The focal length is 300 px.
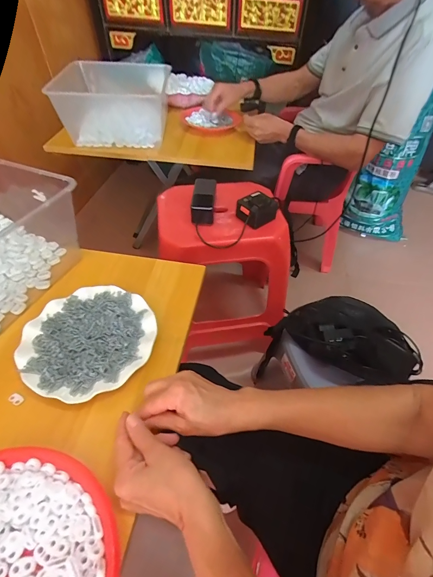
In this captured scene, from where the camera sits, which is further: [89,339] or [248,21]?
[248,21]

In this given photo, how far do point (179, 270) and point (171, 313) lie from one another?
9.4 centimetres

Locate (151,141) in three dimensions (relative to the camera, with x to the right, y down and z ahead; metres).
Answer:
(-0.182, -0.414, 0.877)

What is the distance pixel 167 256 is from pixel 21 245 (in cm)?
28.1

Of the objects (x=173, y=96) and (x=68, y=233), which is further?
(x=173, y=96)

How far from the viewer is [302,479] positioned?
41.7 cm

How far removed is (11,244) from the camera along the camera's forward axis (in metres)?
0.57

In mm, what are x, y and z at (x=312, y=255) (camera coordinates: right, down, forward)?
(389, -128, 1200)

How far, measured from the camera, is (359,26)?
0.77 meters

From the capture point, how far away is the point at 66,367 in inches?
16.36

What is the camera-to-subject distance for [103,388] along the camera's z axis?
0.40m

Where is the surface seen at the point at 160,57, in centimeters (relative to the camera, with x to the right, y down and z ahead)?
(-24.4, -101.8, 137.3)

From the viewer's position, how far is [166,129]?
3.487 ft

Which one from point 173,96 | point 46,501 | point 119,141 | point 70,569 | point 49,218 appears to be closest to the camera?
point 70,569

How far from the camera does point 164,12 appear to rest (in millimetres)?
1315

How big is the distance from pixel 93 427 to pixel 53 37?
153.1 cm

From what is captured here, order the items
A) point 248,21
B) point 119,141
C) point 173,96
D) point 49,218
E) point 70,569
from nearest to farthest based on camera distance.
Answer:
point 70,569 < point 49,218 < point 119,141 < point 173,96 < point 248,21

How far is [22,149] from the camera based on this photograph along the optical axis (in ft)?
3.53

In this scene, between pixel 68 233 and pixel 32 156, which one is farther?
pixel 32 156

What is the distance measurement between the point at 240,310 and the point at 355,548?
90.2 cm

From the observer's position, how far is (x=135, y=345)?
442 mm

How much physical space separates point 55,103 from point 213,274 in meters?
0.67

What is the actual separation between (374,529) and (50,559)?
1.001 ft
